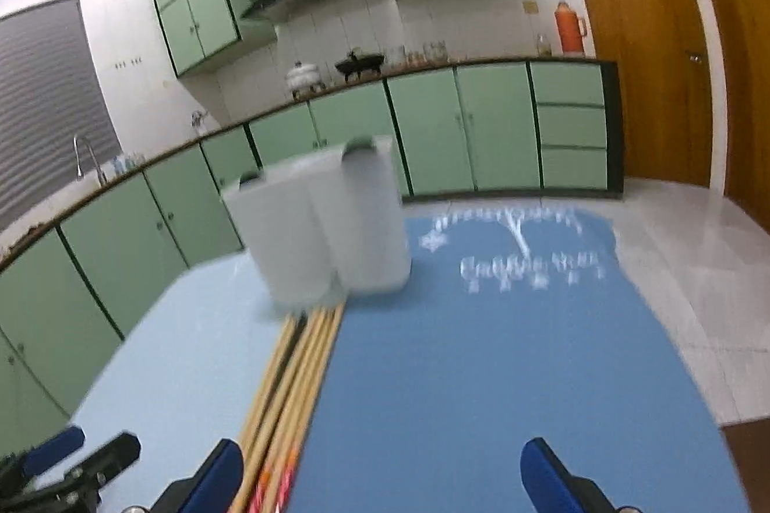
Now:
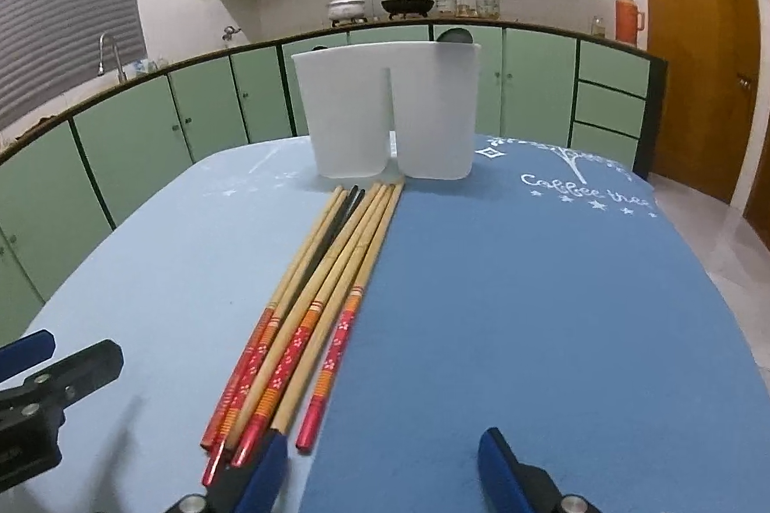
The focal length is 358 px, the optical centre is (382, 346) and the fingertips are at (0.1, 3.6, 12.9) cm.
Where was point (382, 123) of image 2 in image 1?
[317, 244]
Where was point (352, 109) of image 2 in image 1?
[285, 239]
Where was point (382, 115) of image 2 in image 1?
[315, 237]
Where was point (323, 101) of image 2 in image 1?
[262, 236]
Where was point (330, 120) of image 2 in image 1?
[271, 252]
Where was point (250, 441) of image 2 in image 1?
out of view
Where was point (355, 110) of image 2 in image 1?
[288, 240]
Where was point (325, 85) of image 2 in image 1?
[257, 222]
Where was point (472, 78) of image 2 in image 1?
[388, 187]
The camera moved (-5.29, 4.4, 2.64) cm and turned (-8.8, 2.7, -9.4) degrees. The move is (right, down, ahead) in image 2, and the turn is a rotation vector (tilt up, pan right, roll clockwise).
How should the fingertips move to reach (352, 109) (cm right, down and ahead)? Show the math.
Same point in image 1: (285, 239)
Lens distortion: large, but it mostly cancels out here
Corrected for the turn = (285, 239) rotated by (8.8, -2.7, 9.4) degrees = (285, 157)
Parallax in x = 285 - 352 = -67 px
Pixels from centre = 285 - 382 = -97 px
Depth = (focal length · move right - pixels from centre · move ahead) / parallax = (358 · (-5.29) - (-97) · 2.64) / (-67) = (-1893.82 - (-256.08)) / (-67) = -1637.74 / (-67) = 24.4 cm
Right of the camera ≈ -2.4 cm
Down from the camera ≈ -19.4 cm
From the fingertips = (right, down, depth) - fingertips = (-2.4, -19.4, 24.4) - (0.1, 3.6, 12.9) = (-2.5, -23.0, 11.5) cm
Would closing now pinch that exact spot? no
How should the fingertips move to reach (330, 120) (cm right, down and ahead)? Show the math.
Same point in image 1: (271, 252)
Lens distortion: large, but it mostly cancels out here
Corrected for the turn = (271, 252) rotated by (8.8, -2.7, 9.4) degrees = (268, 168)
Parallax in x = 268 - 330 = -62 px
Pixels from centre = 268 - 382 = -114 px
Depth = (focal length · move right - pixels from centre · move ahead) / parallax = (358 · (-5.29) - (-114) · 2.64) / (-62) = (-1893.82 - (-300.96)) / (-62) = -1592.86 / (-62) = 25.7 cm
Right of the camera ≈ -4.4 cm
Down from the camera ≈ -19.2 cm
From the fingertips = (right, down, depth) - fingertips = (-4.4, -19.2, 25.7) - (0.1, 3.6, 12.9) = (-4.5, -22.8, 12.8) cm
Would closing now pinch that exact spot? no
